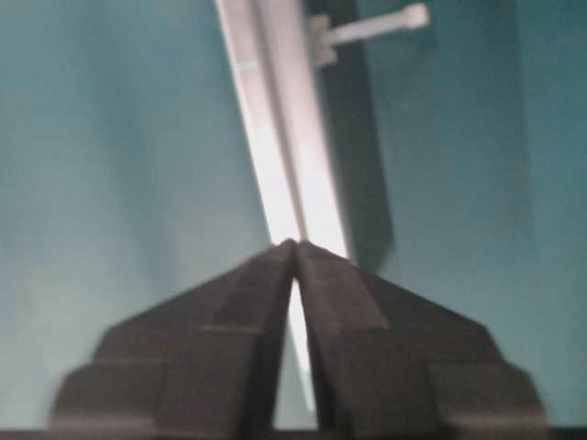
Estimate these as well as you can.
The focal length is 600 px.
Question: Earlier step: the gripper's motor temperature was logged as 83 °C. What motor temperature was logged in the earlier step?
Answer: The logged motor temperature was 83 °C.

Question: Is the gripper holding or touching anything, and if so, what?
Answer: The gripper's dark fingers overlap the long pale strip in view, but it isn't clear whether they are touching or holding it.

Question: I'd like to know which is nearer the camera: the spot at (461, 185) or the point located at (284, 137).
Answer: point located at (284, 137)

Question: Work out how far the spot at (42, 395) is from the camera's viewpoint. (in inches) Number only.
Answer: 13.7

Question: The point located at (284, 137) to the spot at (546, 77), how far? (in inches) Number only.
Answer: 4.9

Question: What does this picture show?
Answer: A blurry close-up of dark gripper fingers in front of a long pale metallic strip, with a small rod-like piece sticking out near the top and blue-green surfaces on either side.

